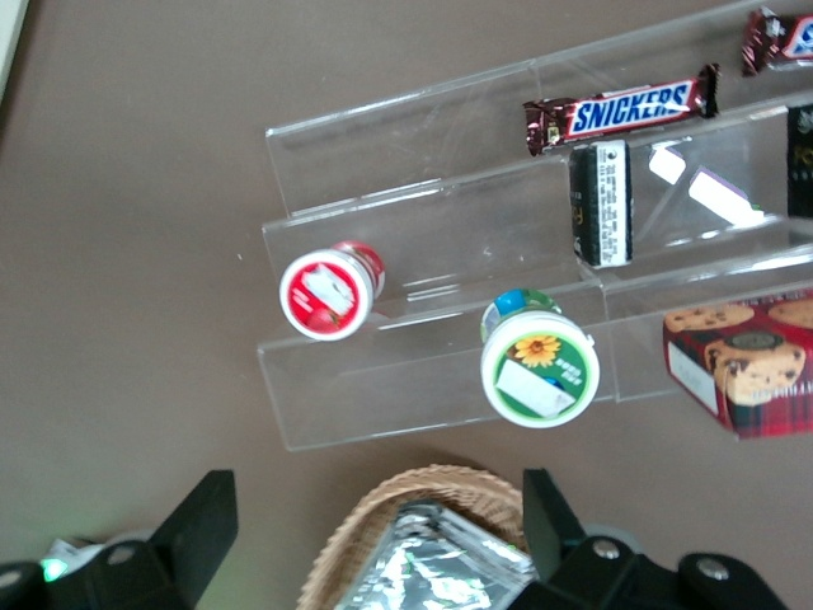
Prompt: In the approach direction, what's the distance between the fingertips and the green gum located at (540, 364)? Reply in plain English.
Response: About 7.7 centimetres along the axis.

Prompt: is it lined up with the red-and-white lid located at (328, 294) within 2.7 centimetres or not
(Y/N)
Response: N.

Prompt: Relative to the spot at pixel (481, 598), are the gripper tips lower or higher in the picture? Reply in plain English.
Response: The gripper tips are higher in the picture.

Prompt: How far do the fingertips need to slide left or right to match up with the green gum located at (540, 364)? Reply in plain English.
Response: 6.9 centimetres right, approximately.

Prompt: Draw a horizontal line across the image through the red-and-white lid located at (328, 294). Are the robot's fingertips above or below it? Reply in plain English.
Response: The robot's fingertips appear below the red-and-white lid located at (328, 294) in the image.

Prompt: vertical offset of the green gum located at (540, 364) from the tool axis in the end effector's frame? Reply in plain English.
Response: Just 1.6 centimetres up.

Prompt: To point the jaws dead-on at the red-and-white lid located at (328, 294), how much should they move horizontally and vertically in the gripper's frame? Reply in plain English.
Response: It's 4.2 centimetres left and 4.2 centimetres up in the gripper's frame.

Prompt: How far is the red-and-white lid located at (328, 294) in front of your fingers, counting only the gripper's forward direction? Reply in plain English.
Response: Around 14.7 centimetres forward.

